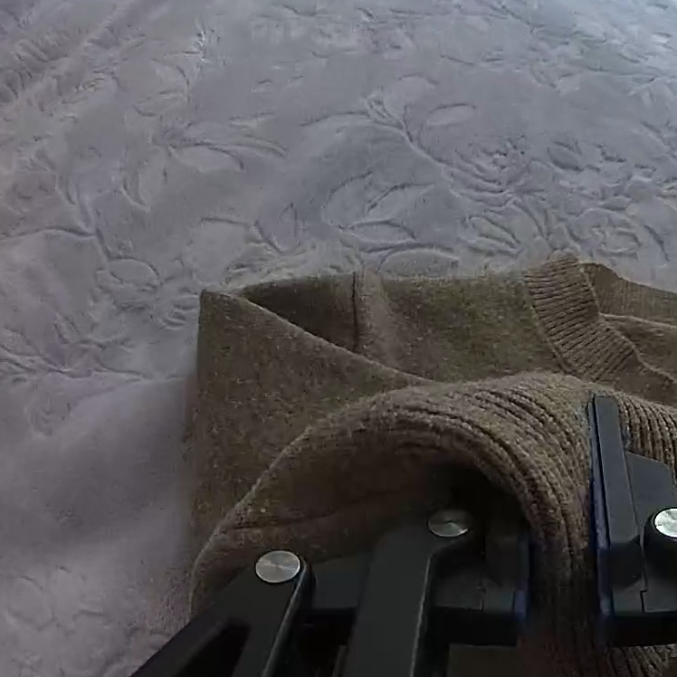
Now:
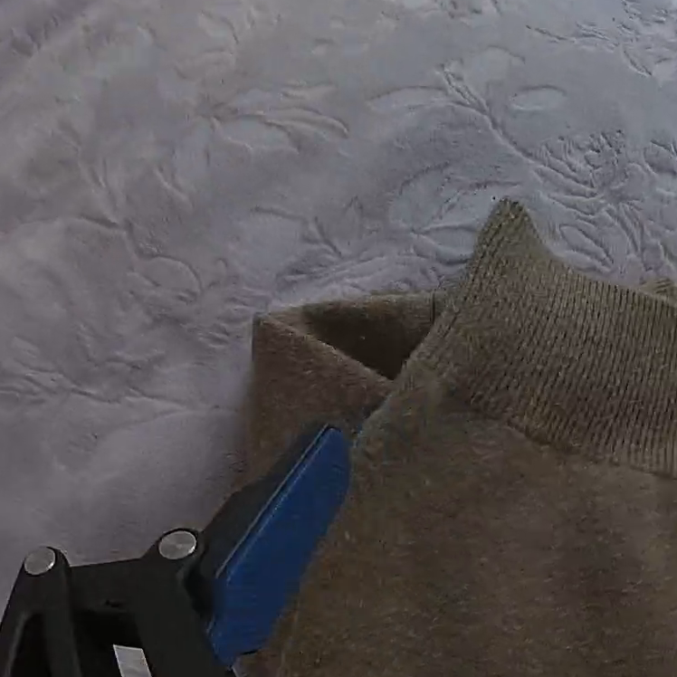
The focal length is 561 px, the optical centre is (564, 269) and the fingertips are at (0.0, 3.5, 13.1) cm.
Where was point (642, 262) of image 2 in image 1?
[548, 243]
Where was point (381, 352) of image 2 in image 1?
[307, 319]
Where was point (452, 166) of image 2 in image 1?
[373, 174]
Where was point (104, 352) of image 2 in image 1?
[77, 336]
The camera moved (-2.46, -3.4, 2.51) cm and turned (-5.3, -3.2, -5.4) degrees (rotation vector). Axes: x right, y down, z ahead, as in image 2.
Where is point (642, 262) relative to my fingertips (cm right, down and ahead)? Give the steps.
Match in image 1: (548, 243)
Lens distortion: small
Corrected for the turn = (548, 243) rotated by (5.3, 3.2, 5.4) degrees = (584, 191)
Disparity in y = 191 − 262 = -71 px
Pixels from centre = 191 − 269 = -78 px
Depth = (focal length × move down − pixels from centre × move ahead) / disparity = (561 × (-3.4) − (-78) × 2.51) / (-71) = (-1907.4 − (-195.78)) / (-71) = -1711.62 / (-71) = 24.1 cm
Right of the camera = (x − centre x) × depth / focal length = (642 − 564) × 24.1 / 561 = 3.4 cm
Down from the camera = (y − centre y) × depth / focal length = (262 − 269) × 24.1 / 561 = -0.3 cm
Offset = (right, down, depth) − fingertips = (3.4, -0.3, 24.1) − (0.0, 3.5, 13.1) = (3.4, -3.8, 11.0) cm
Between the fingers? no
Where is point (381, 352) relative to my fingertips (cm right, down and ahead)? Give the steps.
Match in image 1: (307, 319)
Lens distortion: large, but it has little effect on this depth
Corrected for the turn = (307, 319) rotated by (5.3, 3.2, 5.4) degrees = (343, 244)
Disparity in y = 244 − 352 = -108 px
Pixels from centre = 244 − 269 = -25 px
Depth = (focal length × move down − pixels from centre × move ahead) / disparity = (561 × (-3.4) − (-25) × 2.51) / (-108) = (-1907.4 − (-62.75)) / (-108) = -1844.65 / (-108) = 17.1 cm
Right of the camera ≈ -5.8 cm
Down from the camera ≈ 2.7 cm
Offset = (right, down, depth) − fingertips = (-5.8, 2.7, 17.1) − (0.0, 3.5, 13.1) = (-5.8, -0.8, 4.0) cm
Between the fingers? no
